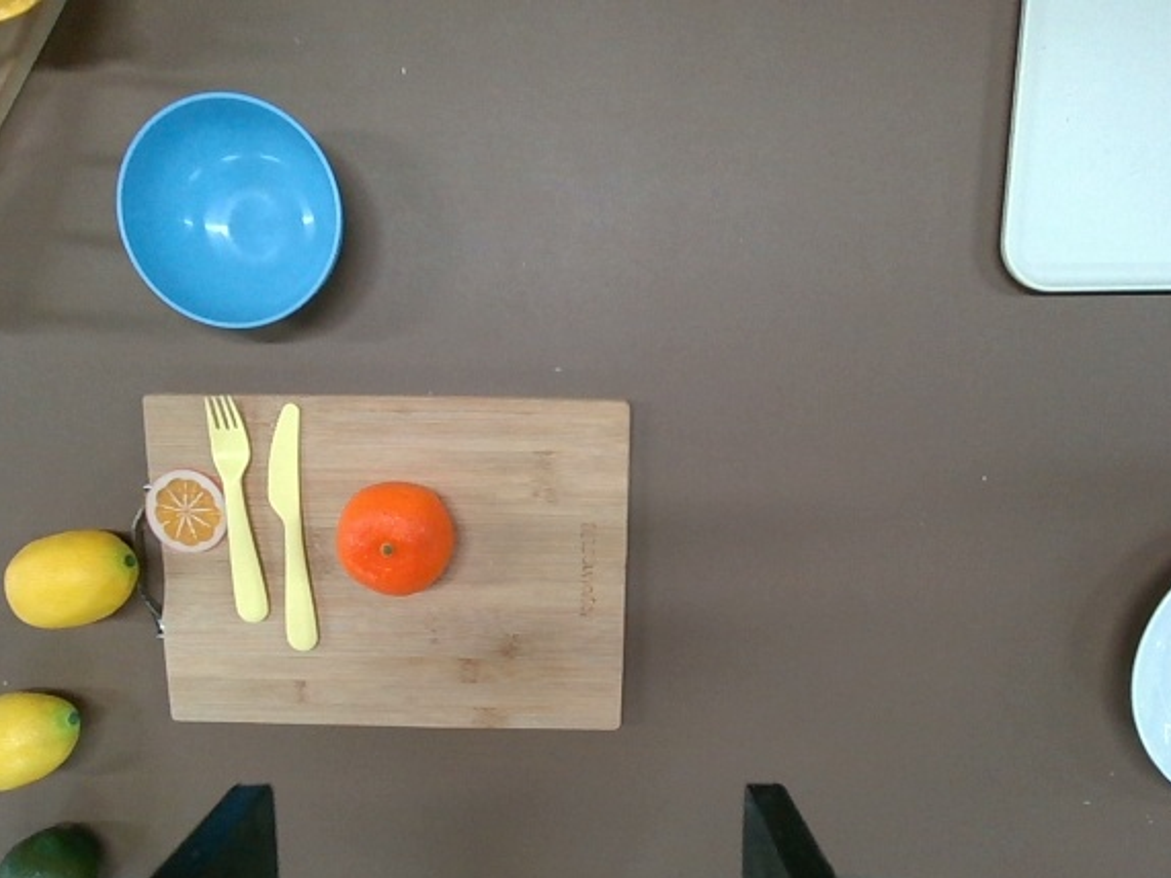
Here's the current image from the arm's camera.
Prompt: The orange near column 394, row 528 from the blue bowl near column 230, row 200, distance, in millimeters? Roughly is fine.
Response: approximately 240 mm

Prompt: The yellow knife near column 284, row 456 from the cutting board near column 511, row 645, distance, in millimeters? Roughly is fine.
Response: approximately 206 mm

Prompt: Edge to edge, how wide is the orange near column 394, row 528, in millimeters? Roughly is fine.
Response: approximately 74 mm

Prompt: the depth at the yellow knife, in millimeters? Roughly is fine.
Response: approximately 543 mm

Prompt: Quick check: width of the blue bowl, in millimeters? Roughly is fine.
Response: approximately 134 mm

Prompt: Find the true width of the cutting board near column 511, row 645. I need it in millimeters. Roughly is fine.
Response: approximately 326 mm

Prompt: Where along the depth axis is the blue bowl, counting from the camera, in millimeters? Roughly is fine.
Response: approximately 512 mm

